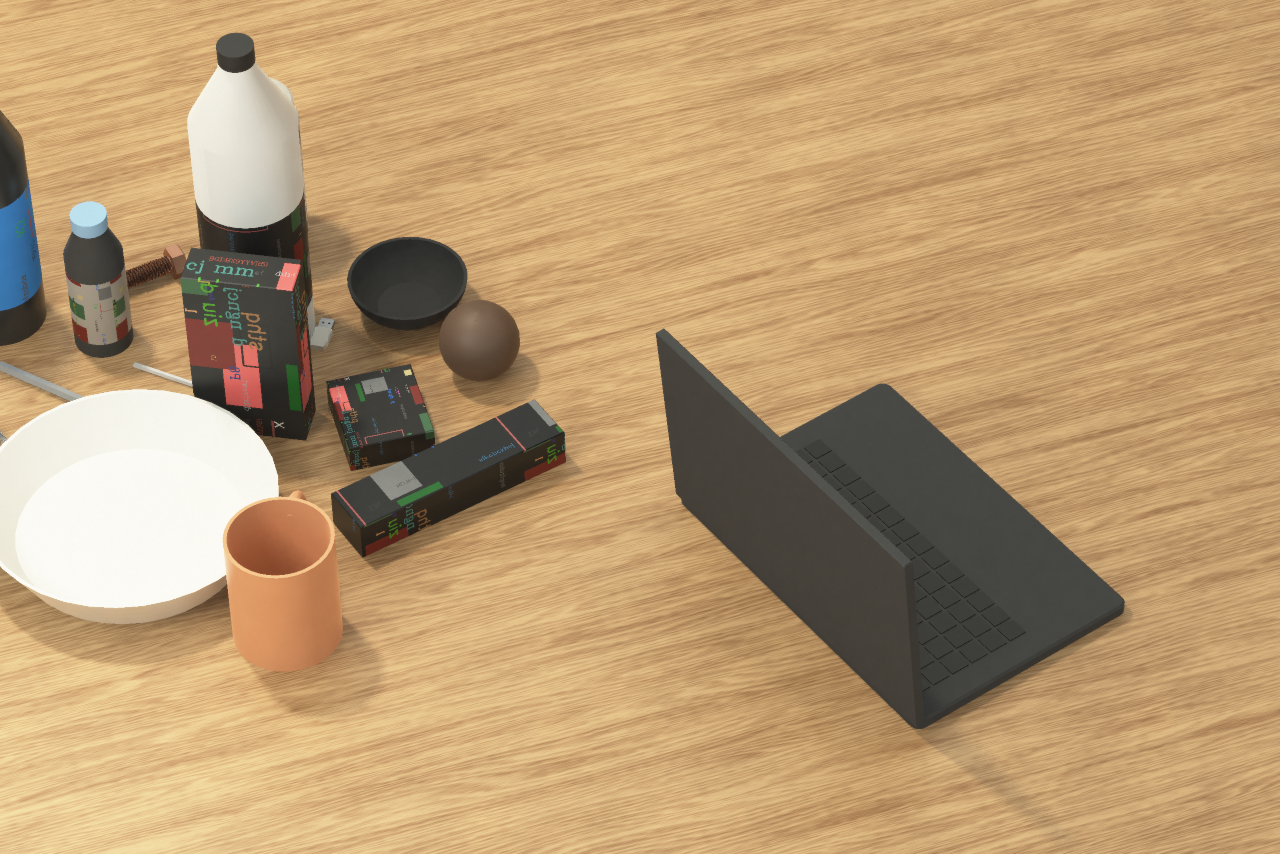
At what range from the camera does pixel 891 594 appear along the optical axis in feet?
12.073

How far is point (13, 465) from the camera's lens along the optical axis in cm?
395.6

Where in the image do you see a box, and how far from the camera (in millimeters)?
(380,416), 3993 millimeters

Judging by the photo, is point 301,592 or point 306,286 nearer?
point 301,592

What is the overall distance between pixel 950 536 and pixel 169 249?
0.720m

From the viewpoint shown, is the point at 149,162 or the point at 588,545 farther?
the point at 149,162

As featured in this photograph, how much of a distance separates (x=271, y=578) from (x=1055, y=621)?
2.004ft

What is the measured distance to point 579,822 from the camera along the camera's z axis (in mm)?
3724

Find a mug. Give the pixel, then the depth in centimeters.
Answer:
[283, 583], 376.5 centimeters

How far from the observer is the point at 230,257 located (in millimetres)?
3919

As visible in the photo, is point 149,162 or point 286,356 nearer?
point 286,356

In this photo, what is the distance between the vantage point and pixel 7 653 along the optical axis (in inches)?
151.74

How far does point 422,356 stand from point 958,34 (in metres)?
0.608

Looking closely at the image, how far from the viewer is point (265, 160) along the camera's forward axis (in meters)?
3.919

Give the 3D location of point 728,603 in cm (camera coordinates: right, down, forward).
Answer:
(7.0, 13.9, 387.9)

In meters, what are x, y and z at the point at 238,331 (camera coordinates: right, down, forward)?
(-0.320, -0.076, 3.936)

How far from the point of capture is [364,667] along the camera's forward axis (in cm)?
383.8

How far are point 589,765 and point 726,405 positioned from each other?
0.294 meters

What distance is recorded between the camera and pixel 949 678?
380.4cm
